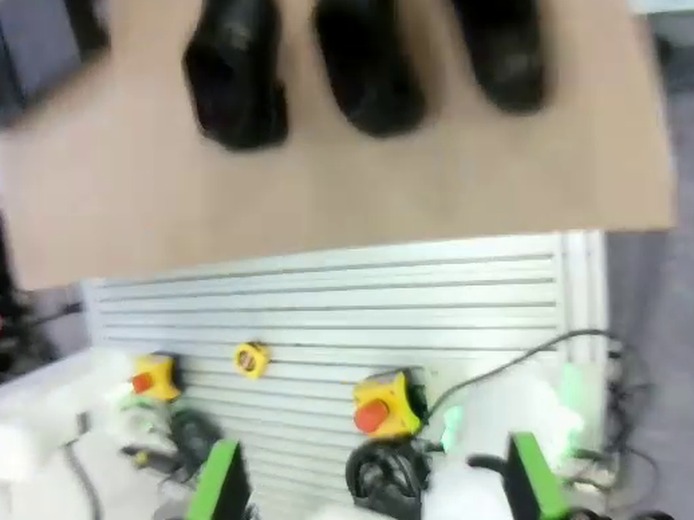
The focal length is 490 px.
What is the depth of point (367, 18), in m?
0.352
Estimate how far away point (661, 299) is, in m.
1.163
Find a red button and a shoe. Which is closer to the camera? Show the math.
Red button: at (370, 416), depth ≈ 62.5 cm
Shoe: at (229, 56), depth ≈ 42.6 cm
Depths: 42.6 < 62.5
Answer: shoe
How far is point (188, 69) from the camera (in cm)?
44.1
